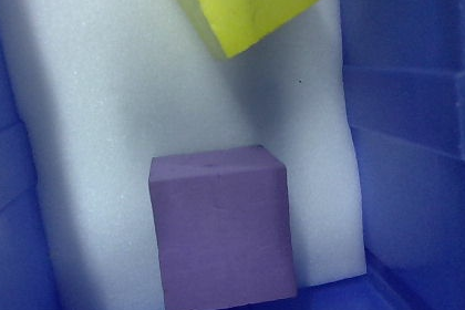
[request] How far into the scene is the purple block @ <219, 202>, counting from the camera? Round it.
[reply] about 21 cm
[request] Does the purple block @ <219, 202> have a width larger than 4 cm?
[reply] yes
